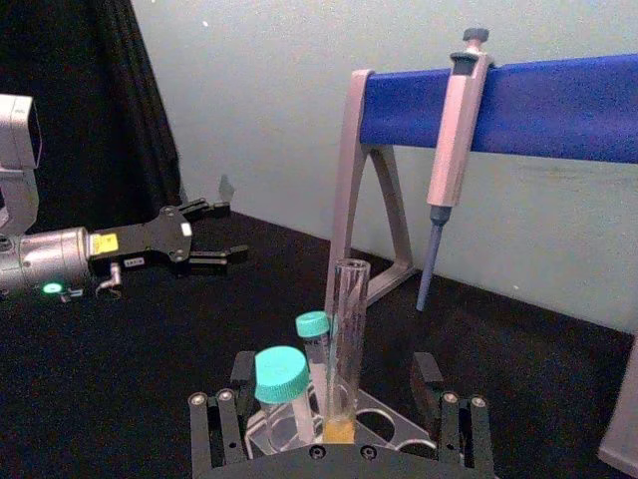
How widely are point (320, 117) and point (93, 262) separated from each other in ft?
1.266

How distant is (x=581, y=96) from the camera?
26.7cm

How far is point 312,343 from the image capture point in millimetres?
262

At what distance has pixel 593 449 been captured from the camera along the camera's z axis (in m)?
0.291

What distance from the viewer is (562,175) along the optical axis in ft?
1.303

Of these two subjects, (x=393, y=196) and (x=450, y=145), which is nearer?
(x=450, y=145)

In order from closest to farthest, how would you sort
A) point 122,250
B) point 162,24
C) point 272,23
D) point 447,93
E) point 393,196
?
1. point 447,93
2. point 122,250
3. point 393,196
4. point 272,23
5. point 162,24

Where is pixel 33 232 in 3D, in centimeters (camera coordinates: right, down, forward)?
(-63.7, -1.8, 87.4)

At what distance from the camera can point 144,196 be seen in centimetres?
102.0

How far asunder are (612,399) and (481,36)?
31.6 centimetres

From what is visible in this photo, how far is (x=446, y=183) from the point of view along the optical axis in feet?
1.037

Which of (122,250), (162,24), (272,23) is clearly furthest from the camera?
(162,24)

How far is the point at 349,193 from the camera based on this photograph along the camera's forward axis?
0.418 meters

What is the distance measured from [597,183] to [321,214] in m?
0.408

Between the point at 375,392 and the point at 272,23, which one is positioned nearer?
the point at 375,392

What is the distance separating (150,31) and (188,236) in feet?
2.321

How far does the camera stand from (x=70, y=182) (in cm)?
90.6

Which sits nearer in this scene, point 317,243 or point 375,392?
point 375,392

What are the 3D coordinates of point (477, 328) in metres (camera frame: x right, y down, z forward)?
(0.176, 0.098, 0.430)

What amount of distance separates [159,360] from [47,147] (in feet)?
2.284

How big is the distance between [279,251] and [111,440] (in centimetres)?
38.3

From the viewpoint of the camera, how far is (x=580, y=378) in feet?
1.152

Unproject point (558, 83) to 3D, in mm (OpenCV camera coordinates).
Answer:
(172, -111, 276)
